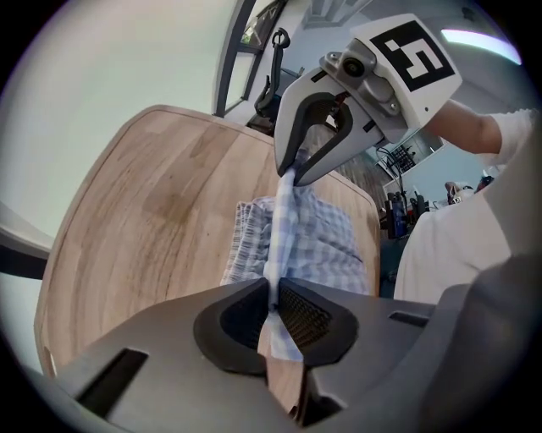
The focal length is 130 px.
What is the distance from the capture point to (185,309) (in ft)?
0.15

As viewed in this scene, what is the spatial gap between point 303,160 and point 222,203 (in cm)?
13.4

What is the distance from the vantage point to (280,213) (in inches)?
4.93

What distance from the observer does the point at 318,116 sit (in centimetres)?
12.2

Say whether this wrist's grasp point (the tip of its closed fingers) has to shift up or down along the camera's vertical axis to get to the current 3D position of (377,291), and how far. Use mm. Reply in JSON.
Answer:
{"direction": "down", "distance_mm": 139}

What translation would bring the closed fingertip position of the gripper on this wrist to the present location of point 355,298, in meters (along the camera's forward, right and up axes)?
(-0.052, 0.038, 0.008)

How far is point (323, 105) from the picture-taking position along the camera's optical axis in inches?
3.87

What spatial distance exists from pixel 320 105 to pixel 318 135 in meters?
2.66

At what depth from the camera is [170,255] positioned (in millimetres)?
138

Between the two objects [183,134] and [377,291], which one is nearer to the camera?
[183,134]

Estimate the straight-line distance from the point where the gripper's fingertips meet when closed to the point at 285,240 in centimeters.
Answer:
3.3

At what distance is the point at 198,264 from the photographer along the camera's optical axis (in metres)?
0.15

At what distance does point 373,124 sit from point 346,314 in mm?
147

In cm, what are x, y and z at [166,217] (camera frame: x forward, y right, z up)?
(15.2, -15.1, -0.1)

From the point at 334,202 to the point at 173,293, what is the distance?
350 mm

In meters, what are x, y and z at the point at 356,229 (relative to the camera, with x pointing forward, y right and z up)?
(0.295, 0.214, -0.032)

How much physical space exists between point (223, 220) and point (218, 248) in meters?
0.04

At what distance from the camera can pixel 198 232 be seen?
163mm

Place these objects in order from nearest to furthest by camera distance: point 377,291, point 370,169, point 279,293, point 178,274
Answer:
1. point 279,293
2. point 178,274
3. point 377,291
4. point 370,169

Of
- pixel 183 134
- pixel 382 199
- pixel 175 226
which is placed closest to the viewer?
pixel 175 226

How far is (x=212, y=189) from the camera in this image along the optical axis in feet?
0.64

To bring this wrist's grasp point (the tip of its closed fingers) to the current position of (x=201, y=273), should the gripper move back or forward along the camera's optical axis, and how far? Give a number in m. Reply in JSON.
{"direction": "forward", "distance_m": 0.035}

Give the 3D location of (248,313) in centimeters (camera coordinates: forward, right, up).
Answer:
(7.2, -1.6, -6.4)

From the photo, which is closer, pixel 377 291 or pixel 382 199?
pixel 377 291

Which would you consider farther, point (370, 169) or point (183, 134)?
point (370, 169)

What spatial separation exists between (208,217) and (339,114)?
0.21 meters

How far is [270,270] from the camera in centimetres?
10.9
